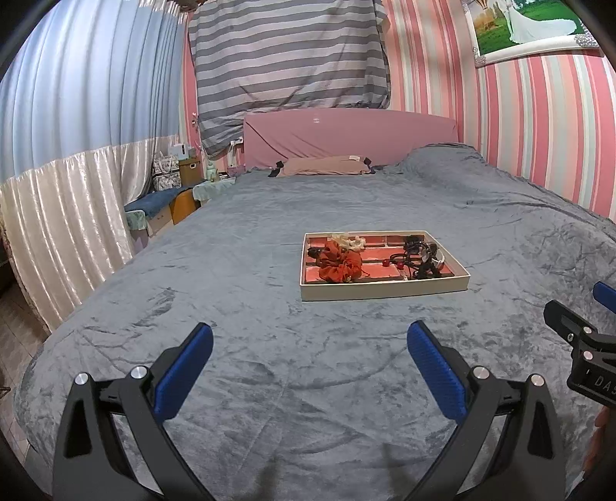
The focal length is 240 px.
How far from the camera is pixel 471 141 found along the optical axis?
1575 millimetres

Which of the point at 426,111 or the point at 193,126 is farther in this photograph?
the point at 193,126

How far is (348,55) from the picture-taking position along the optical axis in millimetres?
1507

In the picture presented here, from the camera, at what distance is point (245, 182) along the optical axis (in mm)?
1516

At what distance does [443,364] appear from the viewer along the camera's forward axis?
2.93 inches

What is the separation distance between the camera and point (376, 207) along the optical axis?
0.905 m

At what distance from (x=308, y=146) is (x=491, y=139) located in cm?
156.4

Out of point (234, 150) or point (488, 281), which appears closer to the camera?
point (488, 281)

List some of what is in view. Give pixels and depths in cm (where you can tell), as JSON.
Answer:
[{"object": "white band", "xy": [440, 259]}, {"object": "pillow", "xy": [323, 166], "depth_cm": 177.8}, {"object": "shallow cream tray", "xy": [385, 292], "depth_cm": 39.7}, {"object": "cream scrunchie", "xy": [349, 241], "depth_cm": 59.5}, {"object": "pink headboard", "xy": [347, 135], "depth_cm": 185.2}, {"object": "grey bedspread", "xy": [270, 385], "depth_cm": 26.2}]

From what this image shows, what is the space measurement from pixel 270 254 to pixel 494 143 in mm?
1874

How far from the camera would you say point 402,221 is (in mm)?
760

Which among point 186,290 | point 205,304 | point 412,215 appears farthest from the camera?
point 412,215

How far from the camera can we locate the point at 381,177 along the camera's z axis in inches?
58.45

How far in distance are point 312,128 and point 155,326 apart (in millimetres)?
1961

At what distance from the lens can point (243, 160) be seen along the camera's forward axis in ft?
6.769

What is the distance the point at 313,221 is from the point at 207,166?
6.083ft

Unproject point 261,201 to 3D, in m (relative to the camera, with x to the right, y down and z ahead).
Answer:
(-0.217, -0.235, 1.051)

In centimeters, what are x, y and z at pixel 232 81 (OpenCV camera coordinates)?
(-68.7, -154.3, 164.1)
